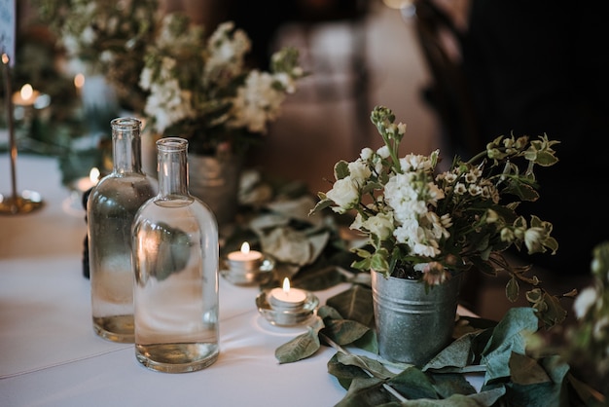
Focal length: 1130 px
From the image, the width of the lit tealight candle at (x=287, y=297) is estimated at 0.041 m.
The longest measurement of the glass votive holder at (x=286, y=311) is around 0.064 m.
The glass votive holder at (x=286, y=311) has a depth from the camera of 1.198 m.
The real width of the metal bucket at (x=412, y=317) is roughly 0.083 m.
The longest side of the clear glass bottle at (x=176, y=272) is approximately 0.225 m.
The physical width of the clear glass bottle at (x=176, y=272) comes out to 0.079 m.
